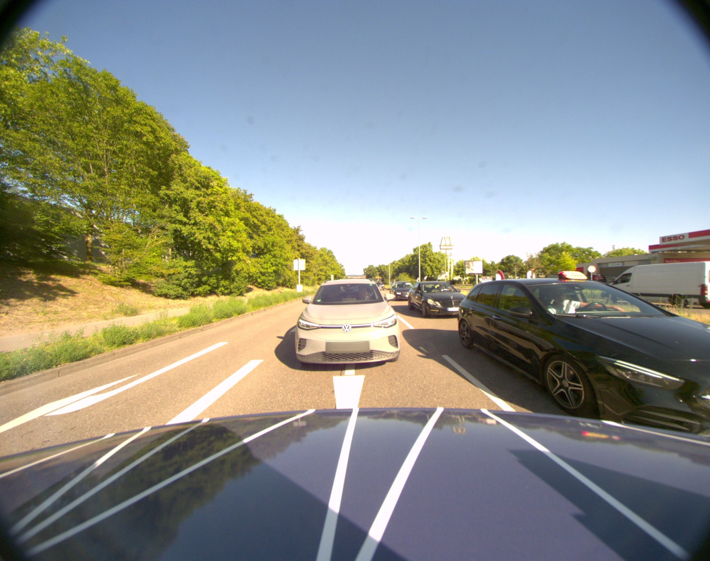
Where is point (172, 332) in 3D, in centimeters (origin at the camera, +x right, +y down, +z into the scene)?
(-575, 155, 779)

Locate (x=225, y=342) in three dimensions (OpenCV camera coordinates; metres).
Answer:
(-3.90, 1.77, 7.43)

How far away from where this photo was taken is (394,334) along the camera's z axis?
4.27 m

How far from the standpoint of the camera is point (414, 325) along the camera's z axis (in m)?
9.21

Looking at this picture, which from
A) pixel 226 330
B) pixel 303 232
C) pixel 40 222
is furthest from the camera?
pixel 303 232

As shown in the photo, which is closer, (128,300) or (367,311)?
(367,311)

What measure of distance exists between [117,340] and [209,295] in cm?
1406

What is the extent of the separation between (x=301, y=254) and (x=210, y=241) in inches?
1127

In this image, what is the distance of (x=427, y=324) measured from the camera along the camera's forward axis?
30.5 feet

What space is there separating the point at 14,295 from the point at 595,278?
57.0m

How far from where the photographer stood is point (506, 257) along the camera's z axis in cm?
6440

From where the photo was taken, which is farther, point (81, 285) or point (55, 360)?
point (81, 285)

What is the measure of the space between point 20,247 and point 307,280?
4099cm

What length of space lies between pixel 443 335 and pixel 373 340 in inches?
163

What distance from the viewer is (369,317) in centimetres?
449

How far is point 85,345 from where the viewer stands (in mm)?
6291

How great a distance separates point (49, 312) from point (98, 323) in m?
1.49

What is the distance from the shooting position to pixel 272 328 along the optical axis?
9.55 meters

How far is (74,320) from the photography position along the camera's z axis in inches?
354

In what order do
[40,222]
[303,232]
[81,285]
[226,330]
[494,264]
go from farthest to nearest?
[494,264]
[303,232]
[81,285]
[40,222]
[226,330]

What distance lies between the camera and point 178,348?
6.95 meters

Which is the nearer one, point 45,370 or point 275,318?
point 45,370

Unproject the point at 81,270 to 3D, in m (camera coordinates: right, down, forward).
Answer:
(-14.87, -0.70, 13.50)
